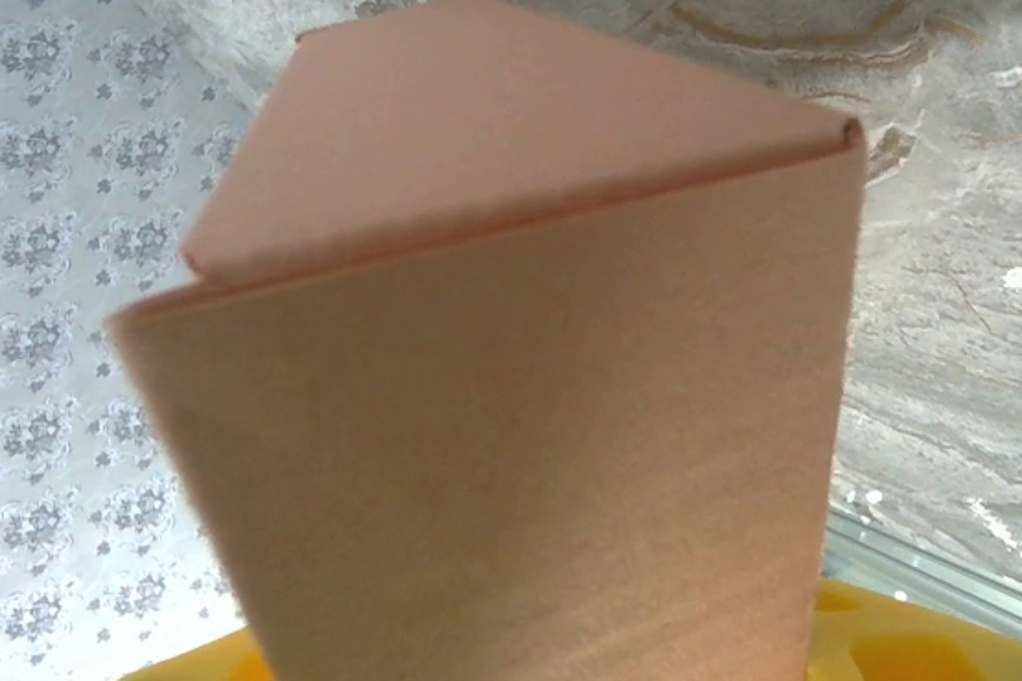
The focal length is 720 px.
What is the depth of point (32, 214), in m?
0.640
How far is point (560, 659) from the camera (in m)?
0.058
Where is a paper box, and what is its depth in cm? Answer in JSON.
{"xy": [514, 442], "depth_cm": 4.8}
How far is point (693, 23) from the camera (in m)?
0.142
